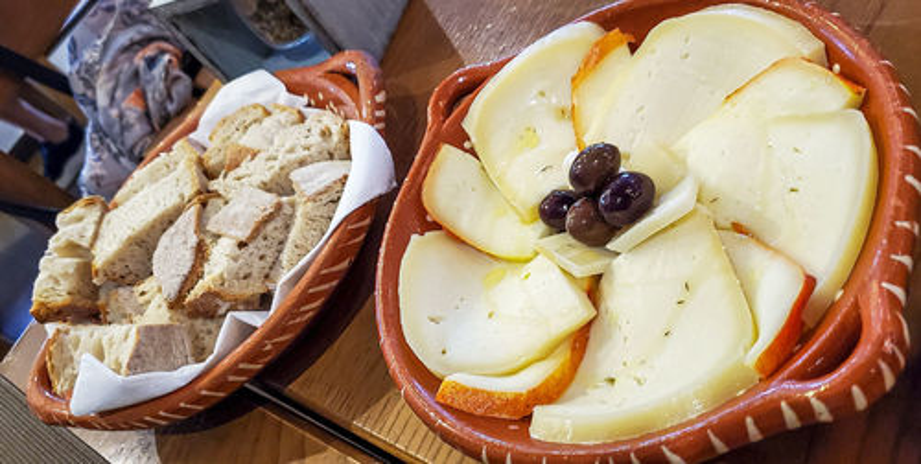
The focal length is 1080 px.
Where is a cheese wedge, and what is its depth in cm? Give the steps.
Pixel: (791, 170)
Edge pixels: (756, 78), (839, 288)
Size in the image = √((839 - 756)² + (288 - 78)²) = 226 px
Actual size ≈ 8.9 cm
Depth = focal length × actual size / size in the image = 1080 × 8.9 / 226 = 42.5 cm
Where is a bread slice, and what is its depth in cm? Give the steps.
Pixel: (115, 350)
Edge pixels: (46, 358), (188, 343)
Size in the image = √((188 - 46)² + (358 - 343)²) = 143 px
Actual size ≈ 7.3 cm
Depth = focal length × actual size / size in the image = 1080 × 7.3 / 143 = 55.1 cm
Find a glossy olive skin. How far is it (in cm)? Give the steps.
Pixel: (594, 168)
Edge pixels: (573, 190), (616, 148)
Size in the image = √((616 - 573)² + (190 - 148)²) = 60 px
Actual size ≈ 2.5 cm
Depth = focal length × actual size / size in the image = 1080 × 2.5 / 60 = 45.0 cm
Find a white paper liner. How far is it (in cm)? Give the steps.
Pixel: (240, 324)
Edge pixels: (93, 413), (350, 122)
Size in the image = √((350 - 93)² + (413 - 122)²) = 388 px
Actual size ≈ 19.7 cm
Depth = focal length × actual size / size in the image = 1080 × 19.7 / 388 = 54.8 cm
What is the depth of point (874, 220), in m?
0.40
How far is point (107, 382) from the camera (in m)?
0.53
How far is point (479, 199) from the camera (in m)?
0.51
